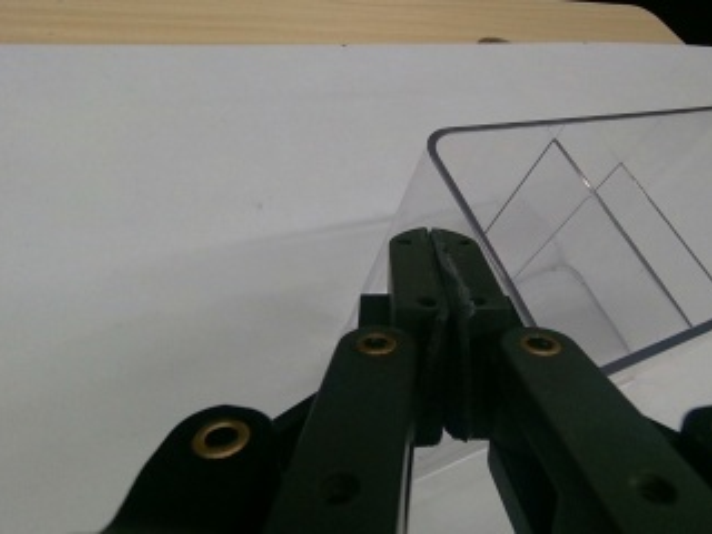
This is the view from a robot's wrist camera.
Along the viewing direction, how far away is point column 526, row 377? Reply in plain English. The depth of point column 526, row 377 is 66 mm.
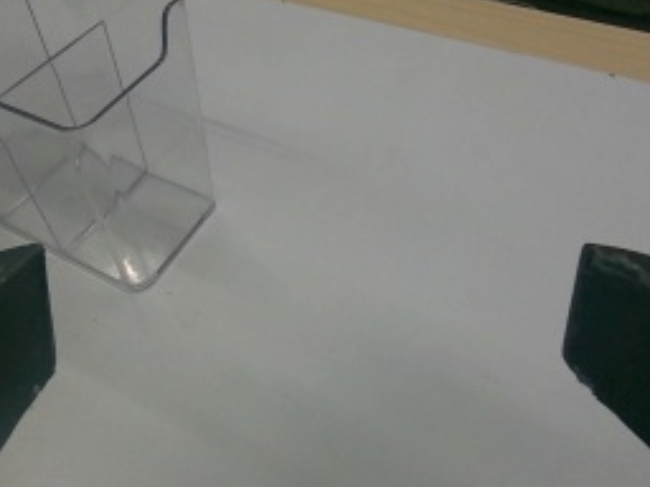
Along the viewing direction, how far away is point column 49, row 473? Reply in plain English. The depth of point column 49, row 473 is 173 mm.
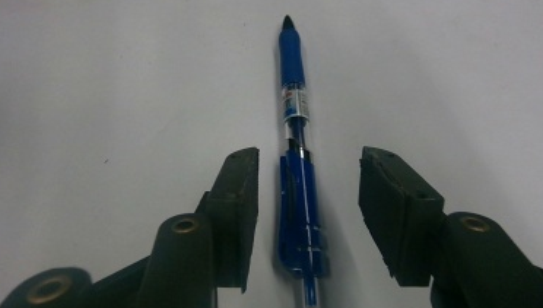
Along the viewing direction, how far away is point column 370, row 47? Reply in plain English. The depth of point column 370, row 47 is 169 mm.
